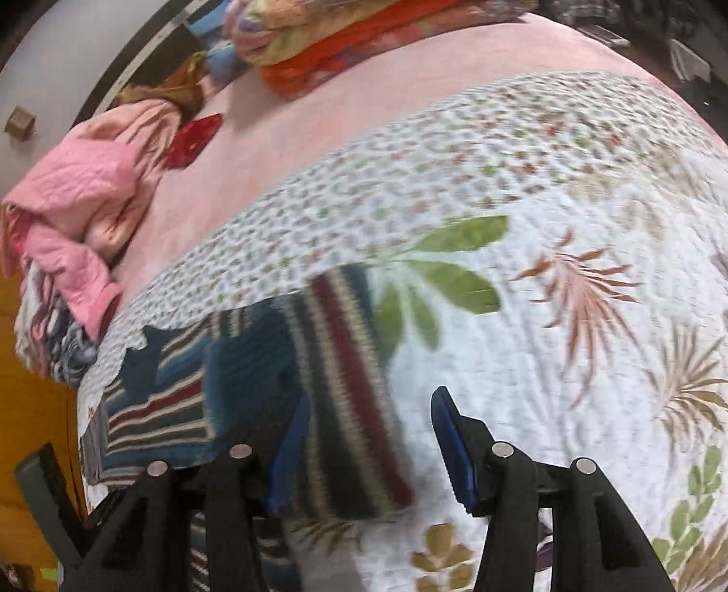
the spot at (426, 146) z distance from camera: 23.8 centimeters
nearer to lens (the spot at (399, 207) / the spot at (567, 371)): the spot at (567, 371)
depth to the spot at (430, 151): 23.3 centimeters
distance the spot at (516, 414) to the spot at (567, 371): 3.9 centimeters
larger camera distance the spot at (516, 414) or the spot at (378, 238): the spot at (378, 238)
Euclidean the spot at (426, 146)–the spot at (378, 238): 10.2 centimeters
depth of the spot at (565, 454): 11.7 centimeters
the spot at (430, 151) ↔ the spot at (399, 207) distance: 6.5 centimeters
